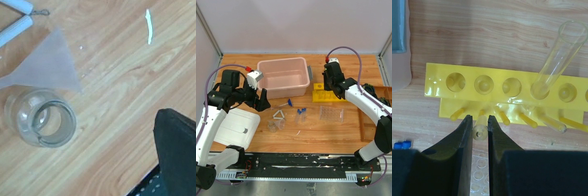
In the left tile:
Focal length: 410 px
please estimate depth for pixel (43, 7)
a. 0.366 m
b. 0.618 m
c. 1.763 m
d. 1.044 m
a
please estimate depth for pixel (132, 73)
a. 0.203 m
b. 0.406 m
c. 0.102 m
b
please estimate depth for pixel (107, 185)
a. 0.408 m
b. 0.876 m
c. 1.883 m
a
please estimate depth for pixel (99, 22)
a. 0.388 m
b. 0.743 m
a
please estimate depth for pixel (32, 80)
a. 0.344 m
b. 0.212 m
a
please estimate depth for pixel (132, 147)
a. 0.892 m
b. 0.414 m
b
